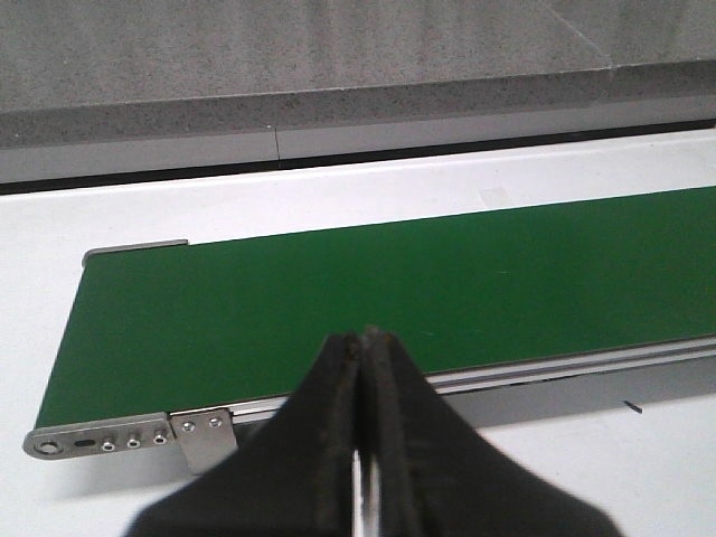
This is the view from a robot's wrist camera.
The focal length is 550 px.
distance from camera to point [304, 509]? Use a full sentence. Point [304, 509] appears at a camera distance of 5.8 centimeters.
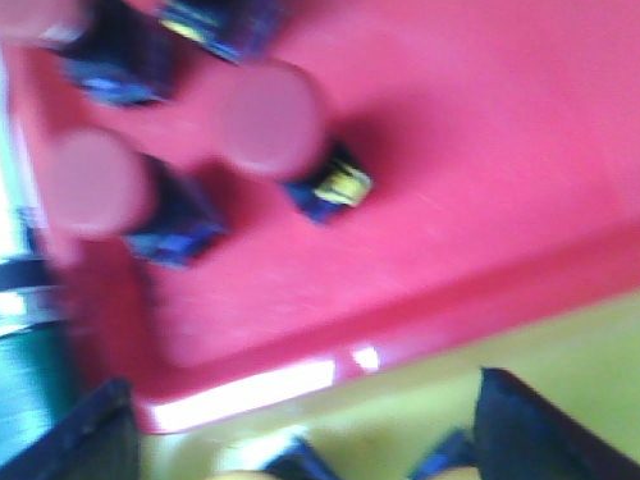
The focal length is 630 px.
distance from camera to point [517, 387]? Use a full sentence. Point [517, 387] appears at a camera distance of 10.5 centimeters.
